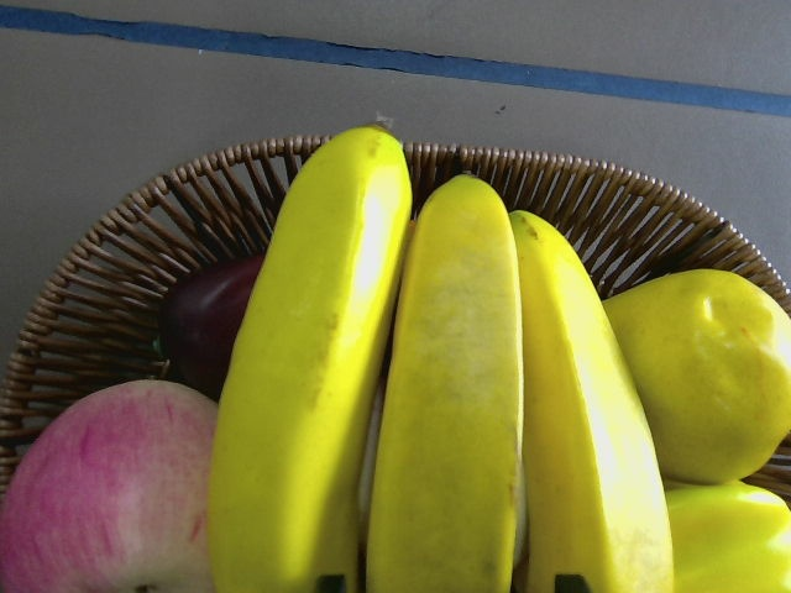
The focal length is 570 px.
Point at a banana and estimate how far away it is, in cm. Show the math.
Location: (309, 349)
Opposite edges: (234, 350), (380, 370)
Apparent size = sqrt((380 - 234)**2 + (370 - 350)**2) = 147 px
Real size ~ 4.1 cm
Depth = focal length * real size / apparent size = 570 * 4.1 / 147 = 15.9 cm
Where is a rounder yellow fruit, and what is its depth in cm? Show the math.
Location: (705, 339)
Opposite edges: (683, 272), (752, 472)
Apparent size = sqrt((752 - 683)**2 + (472 - 272)**2) = 212 px
Real size ~ 7.0 cm
Depth = focal length * real size / apparent size = 570 * 7.0 / 212 = 18.8 cm
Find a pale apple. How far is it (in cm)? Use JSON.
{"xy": [103, 515], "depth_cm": 15.8}
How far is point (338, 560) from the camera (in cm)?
15.4
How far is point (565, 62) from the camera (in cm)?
26.5
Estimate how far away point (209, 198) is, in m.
0.218
